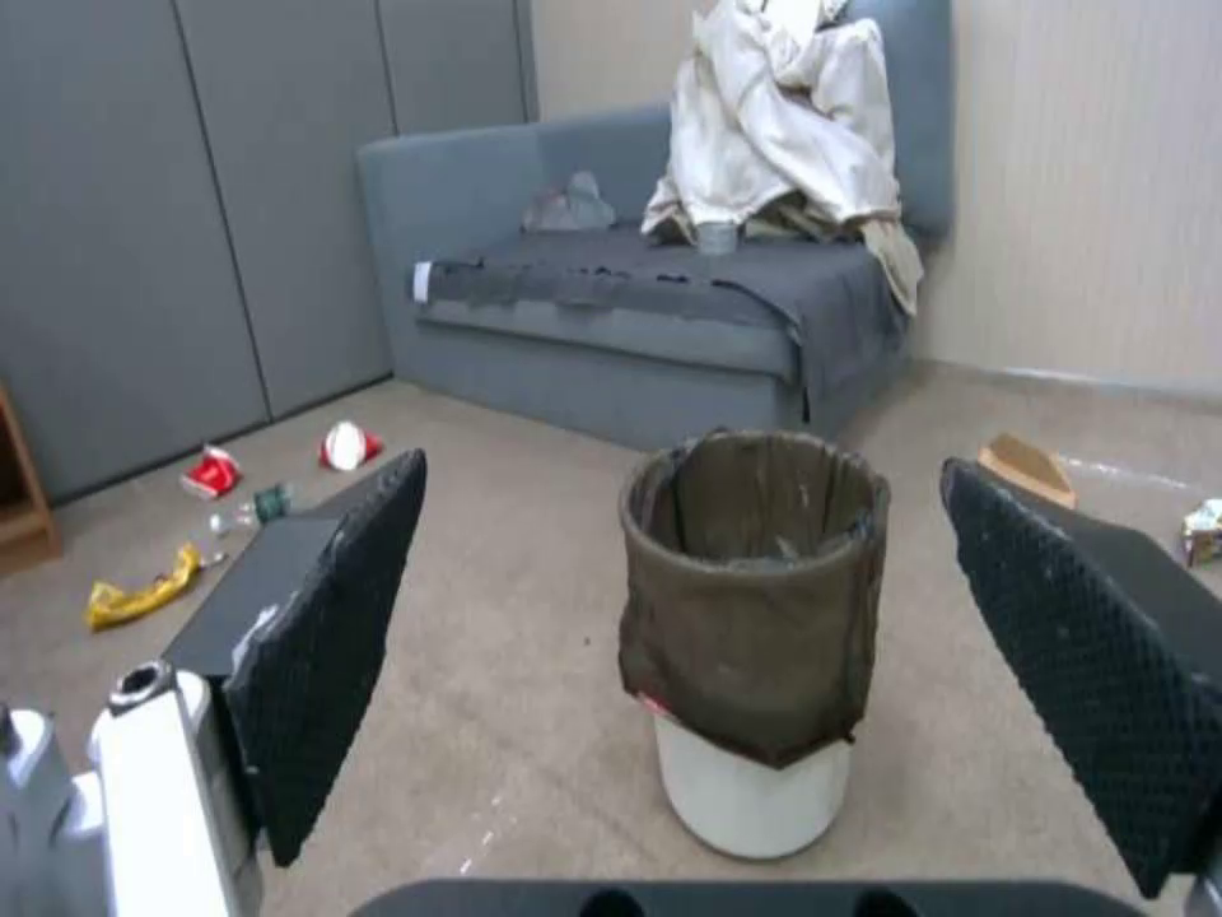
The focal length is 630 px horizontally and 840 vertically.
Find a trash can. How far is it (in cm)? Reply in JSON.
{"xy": [752, 530], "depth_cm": 71.2}
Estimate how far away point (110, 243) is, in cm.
151.0
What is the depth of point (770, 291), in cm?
108.3
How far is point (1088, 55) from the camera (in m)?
1.274
